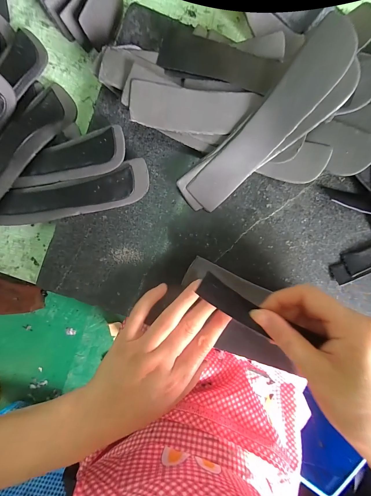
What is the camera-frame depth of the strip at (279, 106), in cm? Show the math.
Opposite edges: (352, 24), (202, 207)
Physical size across the view ≈ 21.3 cm
Size in the image = √((352 - 202)² + (207 - 24)²) = 237 px
Focal length ≈ 230 px
Depth = focal length × physical size / size in the image = 230 × 21.3 / 237 = 20.7 cm
